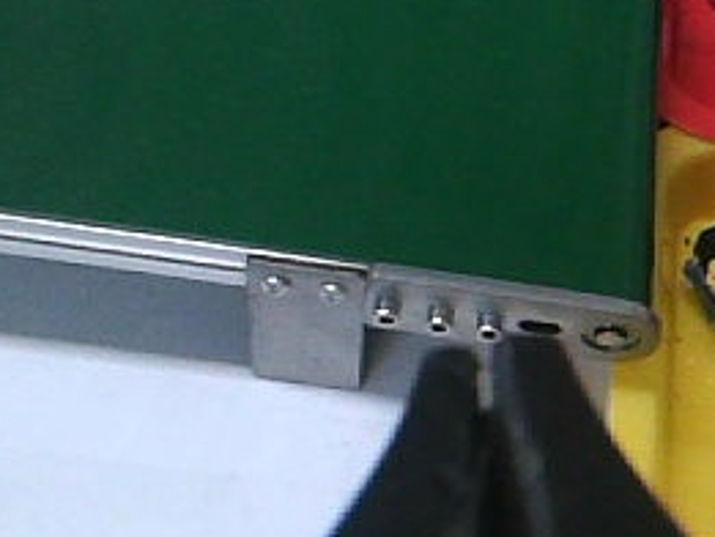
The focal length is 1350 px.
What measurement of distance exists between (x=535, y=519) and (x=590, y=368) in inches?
13.21

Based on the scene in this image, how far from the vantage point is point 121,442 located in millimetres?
416

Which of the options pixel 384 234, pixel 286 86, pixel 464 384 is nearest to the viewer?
pixel 464 384

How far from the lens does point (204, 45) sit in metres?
0.404

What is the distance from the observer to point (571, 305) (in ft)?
1.186

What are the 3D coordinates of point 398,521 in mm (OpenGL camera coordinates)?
(3, -15, -87)

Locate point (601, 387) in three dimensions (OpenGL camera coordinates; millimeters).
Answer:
(75, -37, -418)

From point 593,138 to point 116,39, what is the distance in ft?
0.473

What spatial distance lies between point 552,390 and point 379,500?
0.020 meters

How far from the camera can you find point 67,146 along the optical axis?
384 millimetres

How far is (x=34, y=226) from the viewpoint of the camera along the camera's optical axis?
37.5 cm

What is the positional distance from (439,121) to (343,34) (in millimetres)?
43

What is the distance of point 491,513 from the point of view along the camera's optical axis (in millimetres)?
91

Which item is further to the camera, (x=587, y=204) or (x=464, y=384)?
(x=587, y=204)

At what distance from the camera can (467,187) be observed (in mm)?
380

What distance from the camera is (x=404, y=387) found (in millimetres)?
427

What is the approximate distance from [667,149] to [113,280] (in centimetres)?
18.4

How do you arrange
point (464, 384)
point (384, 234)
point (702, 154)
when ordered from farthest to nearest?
point (702, 154), point (384, 234), point (464, 384)

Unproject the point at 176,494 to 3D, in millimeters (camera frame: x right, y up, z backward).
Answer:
(-51, -64, -409)

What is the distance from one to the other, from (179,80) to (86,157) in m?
0.036

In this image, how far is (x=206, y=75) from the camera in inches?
15.66

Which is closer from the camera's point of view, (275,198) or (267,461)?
(275,198)

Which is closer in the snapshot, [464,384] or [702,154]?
[464,384]
